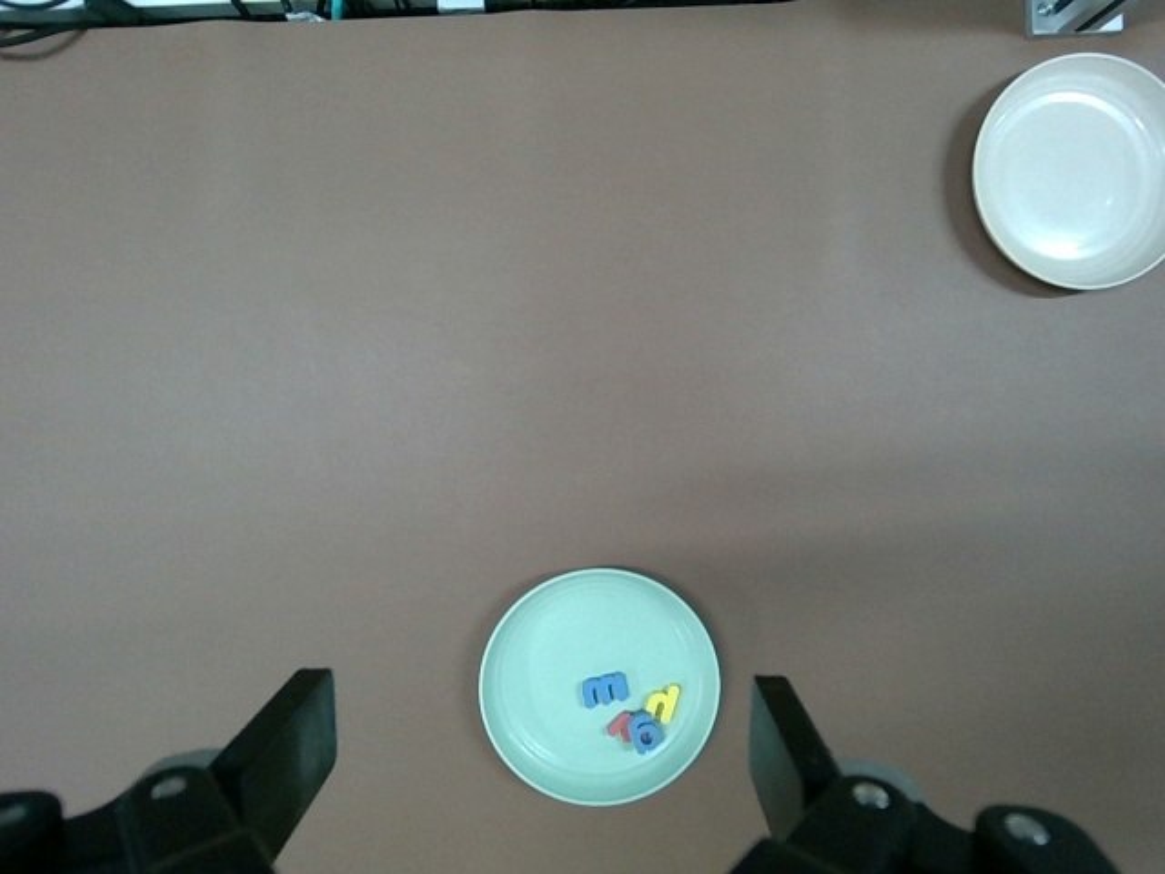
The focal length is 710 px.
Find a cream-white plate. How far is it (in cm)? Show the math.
Position in the image: (1069, 150)
Edge pixels: (1068, 55), (1068, 286)
Apparent size = 286 − 55 = 231 px
Physical size ≈ 19.6 cm
Distance = focal length × physical size ÷ apparent size = 710 × 19.6 ÷ 231 = 60.2 cm
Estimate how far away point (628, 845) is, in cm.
61.2
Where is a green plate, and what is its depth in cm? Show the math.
Position in the image: (601, 619)
Edge pixels: (493, 634), (705, 740)
Apparent size = √((705 − 493)² + (740 − 634)²) = 237 px
Physical size ≈ 20.3 cm
Distance = focal length × physical size ÷ apparent size = 710 × 20.3 ÷ 237 = 60.8 cm
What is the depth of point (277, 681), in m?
0.59
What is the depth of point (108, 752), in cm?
58.6
